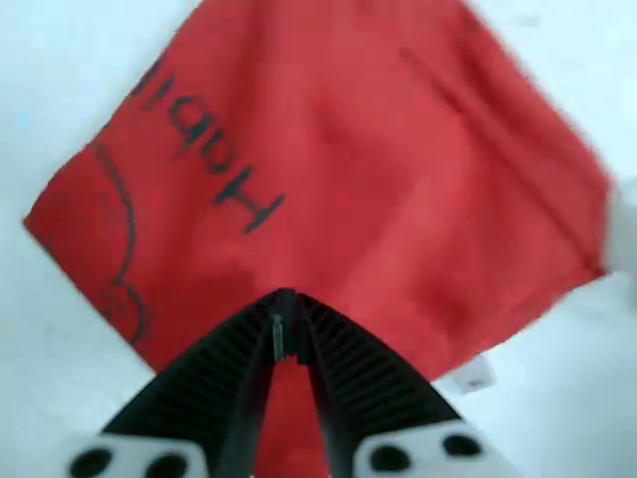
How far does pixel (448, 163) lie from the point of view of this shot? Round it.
around 17 cm
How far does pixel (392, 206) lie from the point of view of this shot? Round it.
around 17 cm
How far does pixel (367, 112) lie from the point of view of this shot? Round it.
around 17 cm
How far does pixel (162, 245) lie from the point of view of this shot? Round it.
around 18 cm
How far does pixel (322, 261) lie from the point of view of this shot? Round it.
around 18 cm
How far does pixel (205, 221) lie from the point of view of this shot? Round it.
around 18 cm
